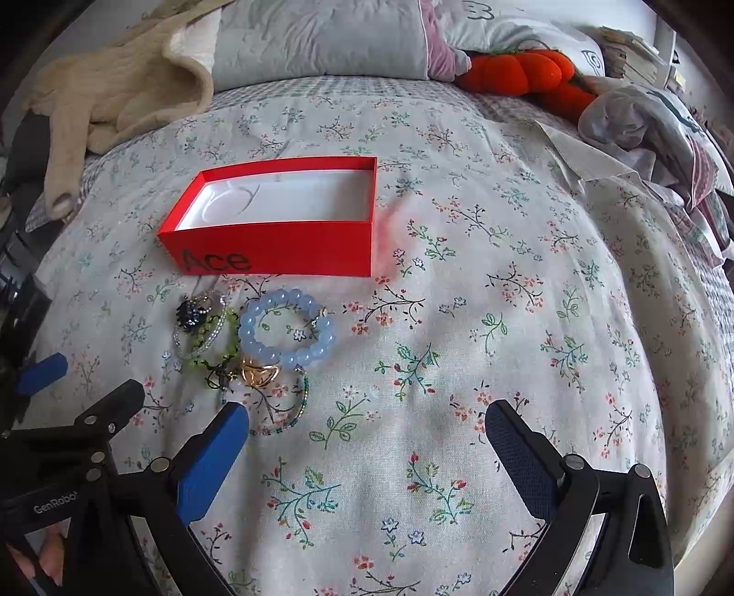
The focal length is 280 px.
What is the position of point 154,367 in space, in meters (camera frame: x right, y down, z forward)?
(-0.178, 0.038, 0.185)

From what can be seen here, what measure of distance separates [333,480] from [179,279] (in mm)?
224

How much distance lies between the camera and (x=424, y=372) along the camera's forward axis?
0.18 meters

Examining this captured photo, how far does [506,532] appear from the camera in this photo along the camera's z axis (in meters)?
0.12

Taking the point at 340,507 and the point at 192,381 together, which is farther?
the point at 192,381

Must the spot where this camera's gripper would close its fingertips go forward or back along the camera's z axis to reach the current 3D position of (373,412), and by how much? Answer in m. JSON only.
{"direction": "forward", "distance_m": 0.042}

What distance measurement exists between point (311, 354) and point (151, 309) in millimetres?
172

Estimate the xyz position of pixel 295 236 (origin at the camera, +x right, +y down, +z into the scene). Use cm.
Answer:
(-5.0, -5.9, 18.4)

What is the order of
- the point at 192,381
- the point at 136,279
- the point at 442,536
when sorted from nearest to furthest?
1. the point at 442,536
2. the point at 192,381
3. the point at 136,279

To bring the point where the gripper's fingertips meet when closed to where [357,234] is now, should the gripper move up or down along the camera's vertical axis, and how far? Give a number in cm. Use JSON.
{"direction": "up", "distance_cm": 9.5}

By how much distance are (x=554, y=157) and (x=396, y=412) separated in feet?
1.51

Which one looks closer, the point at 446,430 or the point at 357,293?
the point at 446,430

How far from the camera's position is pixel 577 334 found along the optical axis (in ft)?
0.63

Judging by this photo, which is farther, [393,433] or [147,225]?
[147,225]

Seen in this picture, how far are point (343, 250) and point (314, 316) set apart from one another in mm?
51

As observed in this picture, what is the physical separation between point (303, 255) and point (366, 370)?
95mm

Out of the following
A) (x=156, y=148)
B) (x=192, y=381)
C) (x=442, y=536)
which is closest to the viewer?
(x=442, y=536)

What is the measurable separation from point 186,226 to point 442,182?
26.6 centimetres

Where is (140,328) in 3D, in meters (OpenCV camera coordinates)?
(-0.210, 0.005, 0.200)

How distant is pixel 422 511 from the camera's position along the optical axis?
0.438 ft

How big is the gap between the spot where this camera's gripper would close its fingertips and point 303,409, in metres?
0.06

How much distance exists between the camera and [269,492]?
5.25 inches

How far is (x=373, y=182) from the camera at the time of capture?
194 millimetres

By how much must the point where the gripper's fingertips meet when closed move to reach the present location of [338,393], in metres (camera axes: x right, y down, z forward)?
(-0.020, 0.008, 0.047)

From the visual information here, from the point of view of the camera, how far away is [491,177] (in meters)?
0.30

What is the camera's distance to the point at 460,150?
1.137ft

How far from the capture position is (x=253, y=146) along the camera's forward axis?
35.9 centimetres
